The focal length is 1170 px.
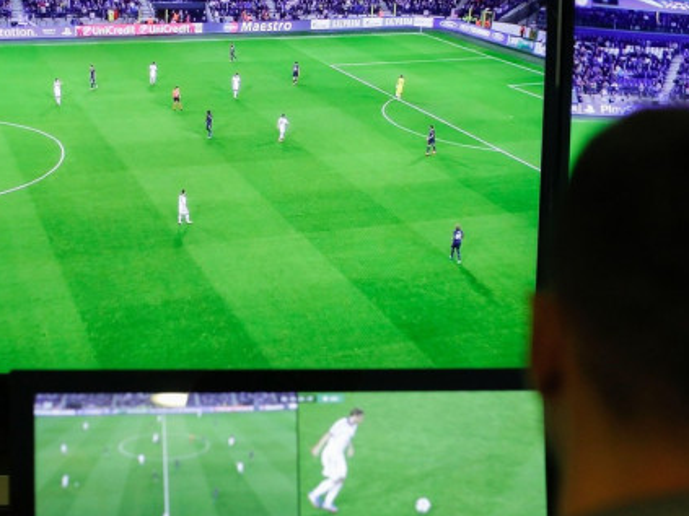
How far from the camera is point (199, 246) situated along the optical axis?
3.59m

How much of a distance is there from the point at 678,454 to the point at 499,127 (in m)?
2.94

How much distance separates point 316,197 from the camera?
3.73 metres

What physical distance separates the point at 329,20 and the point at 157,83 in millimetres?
584

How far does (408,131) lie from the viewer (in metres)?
3.85

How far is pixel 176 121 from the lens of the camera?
12.2 feet

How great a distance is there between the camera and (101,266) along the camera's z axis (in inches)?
139

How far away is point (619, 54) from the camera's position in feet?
11.8

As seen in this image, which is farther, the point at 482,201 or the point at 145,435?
the point at 482,201

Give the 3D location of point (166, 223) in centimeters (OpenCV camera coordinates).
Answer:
(-54, -10, 356)

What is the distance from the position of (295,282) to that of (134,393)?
1.98 metres

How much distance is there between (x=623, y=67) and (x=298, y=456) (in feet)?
7.51

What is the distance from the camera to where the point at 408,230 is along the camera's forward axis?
3783 millimetres

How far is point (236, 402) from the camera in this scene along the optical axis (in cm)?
170

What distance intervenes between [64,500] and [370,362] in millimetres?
2022

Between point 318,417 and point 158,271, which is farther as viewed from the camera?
point 158,271

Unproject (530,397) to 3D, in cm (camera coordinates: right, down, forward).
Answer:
(28, 21, 176)

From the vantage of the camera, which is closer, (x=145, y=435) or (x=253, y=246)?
(x=145, y=435)

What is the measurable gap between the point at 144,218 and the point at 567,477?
2785mm

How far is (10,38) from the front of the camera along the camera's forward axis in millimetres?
3448

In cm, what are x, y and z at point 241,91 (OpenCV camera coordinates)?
(-33, -53, 376)
